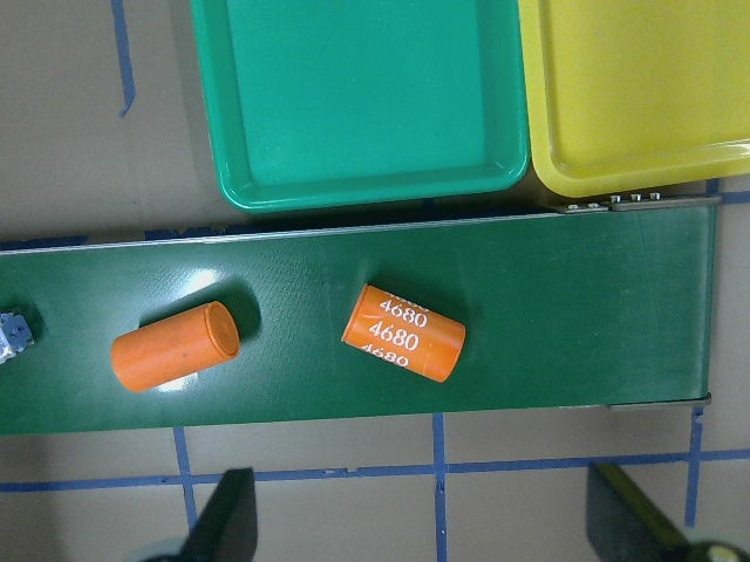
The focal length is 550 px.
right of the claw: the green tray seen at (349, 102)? no
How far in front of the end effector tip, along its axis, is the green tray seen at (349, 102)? Looks like 30.6 centimeters.
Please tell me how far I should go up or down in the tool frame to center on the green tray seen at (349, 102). You'd move 17.1 centimeters up.
